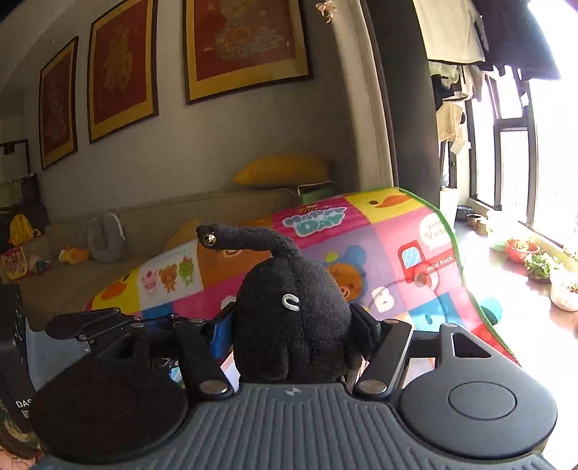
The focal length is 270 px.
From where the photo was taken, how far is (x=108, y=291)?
2.032 feet

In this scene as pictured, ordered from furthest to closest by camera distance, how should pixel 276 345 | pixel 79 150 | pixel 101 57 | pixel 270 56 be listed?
1. pixel 79 150
2. pixel 101 57
3. pixel 270 56
4. pixel 276 345

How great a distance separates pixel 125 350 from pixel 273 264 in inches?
2.84

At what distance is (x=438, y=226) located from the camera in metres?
0.48

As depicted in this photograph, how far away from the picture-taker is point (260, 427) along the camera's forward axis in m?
0.04

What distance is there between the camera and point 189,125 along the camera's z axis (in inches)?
51.18

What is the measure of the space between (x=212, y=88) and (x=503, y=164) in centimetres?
291.8

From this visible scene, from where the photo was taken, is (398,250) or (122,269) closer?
(398,250)

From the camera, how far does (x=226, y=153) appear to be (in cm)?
130.8

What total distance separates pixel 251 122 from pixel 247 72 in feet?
0.91

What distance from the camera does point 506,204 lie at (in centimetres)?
225.7

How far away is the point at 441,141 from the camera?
1.17 meters

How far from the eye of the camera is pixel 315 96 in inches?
45.24

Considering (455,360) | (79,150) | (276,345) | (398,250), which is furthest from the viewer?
(79,150)

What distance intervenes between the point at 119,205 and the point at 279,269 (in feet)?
5.91

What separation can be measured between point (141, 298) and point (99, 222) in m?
1.08

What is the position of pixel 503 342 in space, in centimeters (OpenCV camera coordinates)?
(39.8, 18.7, 36.8)

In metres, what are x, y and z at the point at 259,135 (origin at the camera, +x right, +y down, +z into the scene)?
(-0.167, -0.535, 1.257)

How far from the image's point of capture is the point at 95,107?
53.65 inches

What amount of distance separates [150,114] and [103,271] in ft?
3.12

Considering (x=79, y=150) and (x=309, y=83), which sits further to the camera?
(x=79, y=150)

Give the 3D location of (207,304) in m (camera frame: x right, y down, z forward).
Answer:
(-0.188, 0.135, 0.564)

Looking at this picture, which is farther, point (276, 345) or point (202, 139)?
point (202, 139)
